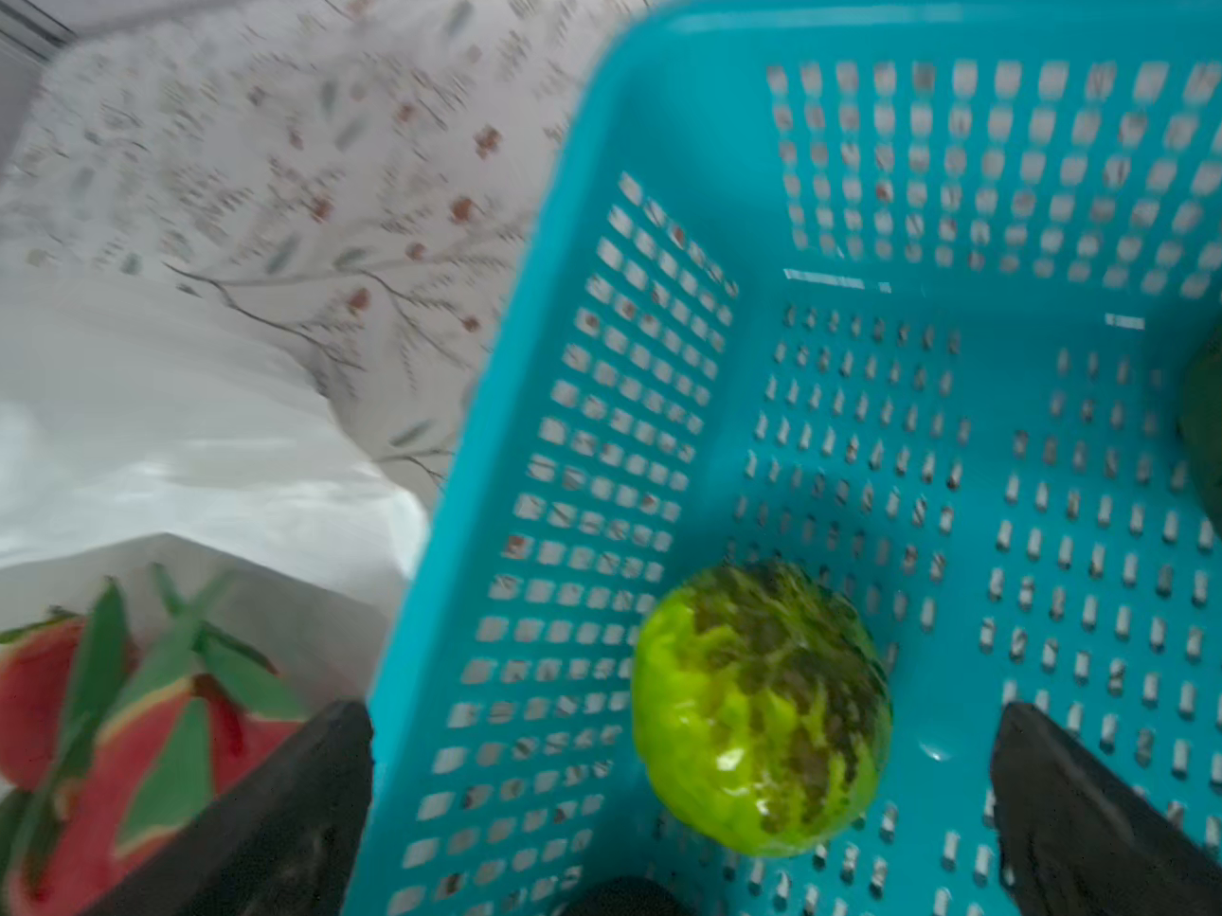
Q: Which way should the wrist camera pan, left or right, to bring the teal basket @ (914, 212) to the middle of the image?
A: right
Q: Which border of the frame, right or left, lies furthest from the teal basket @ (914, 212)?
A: left
